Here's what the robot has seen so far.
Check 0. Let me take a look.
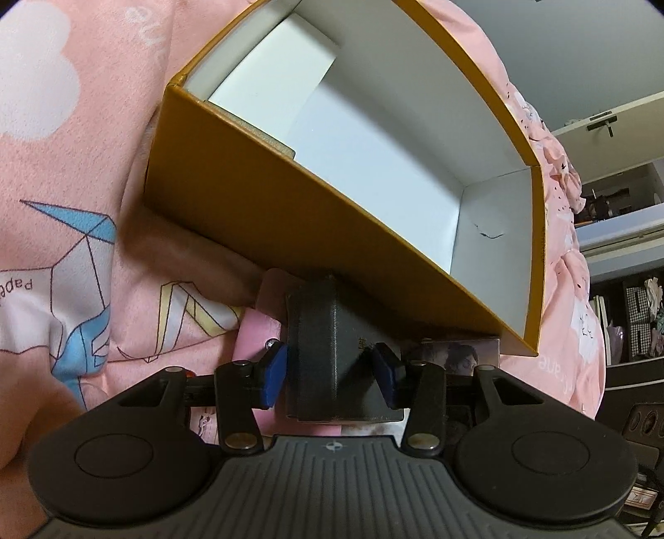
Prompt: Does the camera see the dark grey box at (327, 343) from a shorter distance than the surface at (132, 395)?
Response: No

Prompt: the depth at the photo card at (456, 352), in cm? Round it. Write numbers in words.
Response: Nineteen centimetres

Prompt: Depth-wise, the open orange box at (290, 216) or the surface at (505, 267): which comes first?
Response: The open orange box at (290, 216)

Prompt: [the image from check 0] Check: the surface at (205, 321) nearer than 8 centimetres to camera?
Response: No

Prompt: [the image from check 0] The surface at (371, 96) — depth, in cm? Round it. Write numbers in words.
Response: Twenty-eight centimetres

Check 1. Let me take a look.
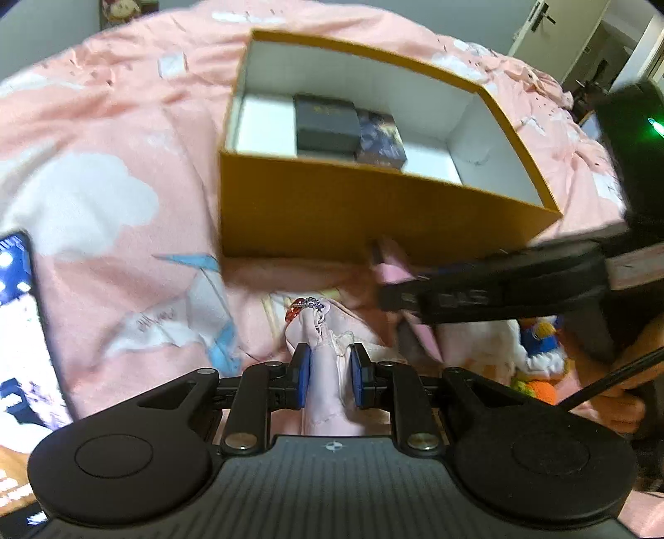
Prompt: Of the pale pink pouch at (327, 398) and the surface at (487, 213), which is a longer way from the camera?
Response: The surface at (487, 213)

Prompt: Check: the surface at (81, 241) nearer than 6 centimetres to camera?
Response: No

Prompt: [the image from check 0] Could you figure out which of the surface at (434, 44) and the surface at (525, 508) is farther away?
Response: The surface at (434, 44)

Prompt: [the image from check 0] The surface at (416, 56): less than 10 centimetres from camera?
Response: No

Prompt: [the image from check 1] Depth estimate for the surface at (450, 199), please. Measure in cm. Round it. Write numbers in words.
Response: Twenty centimetres

